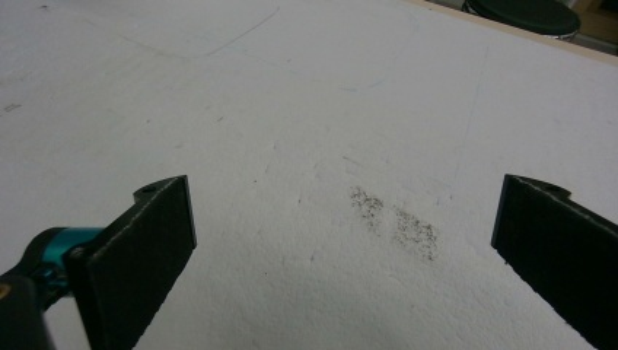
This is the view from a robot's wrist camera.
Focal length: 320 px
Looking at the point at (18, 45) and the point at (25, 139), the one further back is the point at (18, 45).
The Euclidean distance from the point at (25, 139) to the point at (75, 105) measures 3 cm.
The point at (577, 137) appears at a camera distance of 23 cm.
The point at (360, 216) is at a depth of 17 cm.
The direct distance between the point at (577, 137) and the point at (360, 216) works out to 18 cm.
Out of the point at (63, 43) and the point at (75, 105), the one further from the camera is the point at (63, 43).
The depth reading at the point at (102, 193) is 16 cm.
